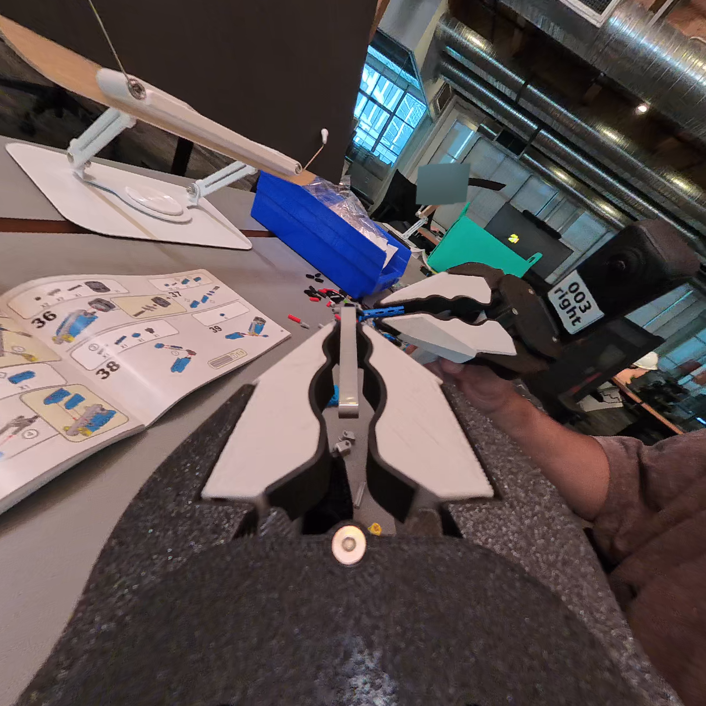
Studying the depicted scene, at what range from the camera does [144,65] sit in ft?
0.757

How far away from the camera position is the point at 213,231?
1.396 ft

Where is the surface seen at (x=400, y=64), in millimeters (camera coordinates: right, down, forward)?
(761, -4609, 4733)

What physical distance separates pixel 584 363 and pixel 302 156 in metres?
1.349

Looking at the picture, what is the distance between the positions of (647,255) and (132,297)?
356mm

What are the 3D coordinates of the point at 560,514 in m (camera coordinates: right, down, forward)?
(0.042, 0.033, 0.060)

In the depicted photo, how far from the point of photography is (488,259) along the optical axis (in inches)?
51.98

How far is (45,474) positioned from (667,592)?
45.2cm

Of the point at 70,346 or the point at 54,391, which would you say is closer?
the point at 54,391

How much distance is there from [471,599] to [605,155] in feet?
19.237

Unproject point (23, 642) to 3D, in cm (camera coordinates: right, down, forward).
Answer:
(-12.0, 10.5, 10.8)

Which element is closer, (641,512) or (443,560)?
(443,560)

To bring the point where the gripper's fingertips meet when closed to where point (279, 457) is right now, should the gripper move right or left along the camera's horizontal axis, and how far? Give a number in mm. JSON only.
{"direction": "left", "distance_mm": 18}

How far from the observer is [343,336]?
5.21 inches

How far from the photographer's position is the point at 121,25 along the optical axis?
213 millimetres

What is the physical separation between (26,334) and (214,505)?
206mm

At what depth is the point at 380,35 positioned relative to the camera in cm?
447.0

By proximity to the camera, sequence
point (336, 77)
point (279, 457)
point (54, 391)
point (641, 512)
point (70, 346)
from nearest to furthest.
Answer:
point (279, 457), point (54, 391), point (70, 346), point (641, 512), point (336, 77)

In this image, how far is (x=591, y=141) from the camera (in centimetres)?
397.8

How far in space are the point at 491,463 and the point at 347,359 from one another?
71 mm

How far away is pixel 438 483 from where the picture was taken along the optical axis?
6.6 cm

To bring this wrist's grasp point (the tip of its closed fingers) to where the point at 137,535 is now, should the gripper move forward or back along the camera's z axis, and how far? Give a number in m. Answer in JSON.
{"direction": "back", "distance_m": 0.096}

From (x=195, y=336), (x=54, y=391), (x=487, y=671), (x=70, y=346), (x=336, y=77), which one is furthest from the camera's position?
(x=336, y=77)

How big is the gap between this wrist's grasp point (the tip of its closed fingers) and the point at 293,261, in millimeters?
406

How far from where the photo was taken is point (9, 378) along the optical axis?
149mm

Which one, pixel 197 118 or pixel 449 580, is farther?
pixel 197 118

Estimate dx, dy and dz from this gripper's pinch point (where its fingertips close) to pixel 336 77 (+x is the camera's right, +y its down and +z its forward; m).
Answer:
(-0.023, -0.362, 0.252)
